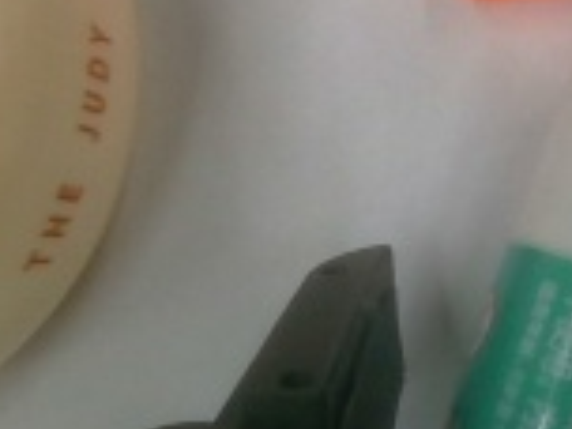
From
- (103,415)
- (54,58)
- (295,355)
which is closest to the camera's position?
(295,355)

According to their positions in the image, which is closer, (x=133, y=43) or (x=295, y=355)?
(x=295, y=355)

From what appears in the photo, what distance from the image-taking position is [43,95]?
10.5cm

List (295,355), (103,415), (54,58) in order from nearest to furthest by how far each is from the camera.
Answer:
(295,355) < (54,58) < (103,415)

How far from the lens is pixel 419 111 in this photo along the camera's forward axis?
0.119 meters

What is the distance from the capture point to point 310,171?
0.405ft

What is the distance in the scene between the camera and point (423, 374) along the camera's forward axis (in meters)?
0.115

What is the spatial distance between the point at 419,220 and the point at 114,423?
5.4 cm

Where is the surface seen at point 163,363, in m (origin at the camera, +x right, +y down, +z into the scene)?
(-0.017, 0.022, 0.127)

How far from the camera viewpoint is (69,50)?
10.8 centimetres

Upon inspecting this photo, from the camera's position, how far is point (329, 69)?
0.124 m

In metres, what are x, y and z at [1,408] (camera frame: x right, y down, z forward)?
(-0.041, 0.029, 0.133)

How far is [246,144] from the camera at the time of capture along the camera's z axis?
0.416 ft

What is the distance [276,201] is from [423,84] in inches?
1.08

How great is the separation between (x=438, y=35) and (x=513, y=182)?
0.024 meters

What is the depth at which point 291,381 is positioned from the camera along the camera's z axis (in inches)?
2.87

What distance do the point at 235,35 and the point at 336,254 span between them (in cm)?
3.7

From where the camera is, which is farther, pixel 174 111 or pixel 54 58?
pixel 174 111

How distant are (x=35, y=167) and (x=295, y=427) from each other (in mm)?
52

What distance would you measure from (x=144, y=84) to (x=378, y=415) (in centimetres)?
7.0

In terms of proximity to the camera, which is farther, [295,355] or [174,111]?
[174,111]

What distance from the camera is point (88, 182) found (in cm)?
11.2

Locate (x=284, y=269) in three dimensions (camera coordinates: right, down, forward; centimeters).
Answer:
(0.0, 0.8, 12.3)
